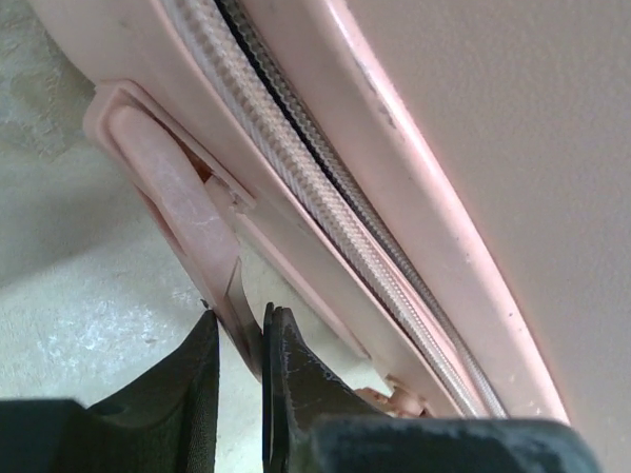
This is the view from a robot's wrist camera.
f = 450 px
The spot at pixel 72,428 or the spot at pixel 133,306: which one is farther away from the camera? The spot at pixel 133,306
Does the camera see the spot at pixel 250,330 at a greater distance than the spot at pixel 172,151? Yes
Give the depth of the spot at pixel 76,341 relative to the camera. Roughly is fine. Around 0.17 m
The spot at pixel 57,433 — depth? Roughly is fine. Around 0.03 m
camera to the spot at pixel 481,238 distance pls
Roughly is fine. Around 0.10 m
